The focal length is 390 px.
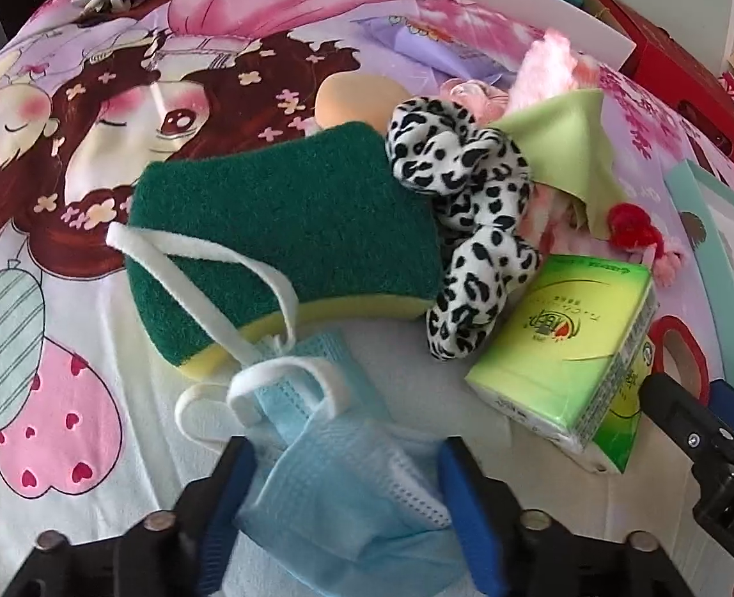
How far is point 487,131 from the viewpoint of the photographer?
10.6 cm

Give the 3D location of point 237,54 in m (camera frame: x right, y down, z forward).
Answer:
(-0.074, -0.151, 0.196)

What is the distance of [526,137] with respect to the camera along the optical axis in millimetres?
128

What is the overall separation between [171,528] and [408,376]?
0.092 m

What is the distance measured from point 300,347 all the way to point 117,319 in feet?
0.240

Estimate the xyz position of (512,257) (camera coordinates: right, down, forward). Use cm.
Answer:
(4.0, -1.2, 10.4)

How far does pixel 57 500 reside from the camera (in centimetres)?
9.3

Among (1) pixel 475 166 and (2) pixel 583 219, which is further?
(2) pixel 583 219

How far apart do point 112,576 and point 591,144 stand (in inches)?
7.59

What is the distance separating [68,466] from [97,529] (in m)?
0.025

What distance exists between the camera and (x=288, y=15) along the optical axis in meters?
0.225

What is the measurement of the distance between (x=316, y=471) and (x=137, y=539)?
0.153 ft

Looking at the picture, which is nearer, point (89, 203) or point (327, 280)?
point (327, 280)

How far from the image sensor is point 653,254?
170 mm

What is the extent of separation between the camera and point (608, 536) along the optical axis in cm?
12.3

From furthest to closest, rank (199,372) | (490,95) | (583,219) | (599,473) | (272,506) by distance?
(490,95) → (583,219) → (599,473) → (199,372) → (272,506)

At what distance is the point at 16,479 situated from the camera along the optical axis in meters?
0.091

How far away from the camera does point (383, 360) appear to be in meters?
0.136

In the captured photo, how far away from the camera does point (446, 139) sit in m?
0.106

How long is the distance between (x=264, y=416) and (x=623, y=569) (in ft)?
0.341

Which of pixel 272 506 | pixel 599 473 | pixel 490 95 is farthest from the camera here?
pixel 490 95

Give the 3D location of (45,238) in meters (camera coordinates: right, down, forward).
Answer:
(-0.142, -0.032, 0.131)

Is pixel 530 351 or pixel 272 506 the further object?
pixel 530 351
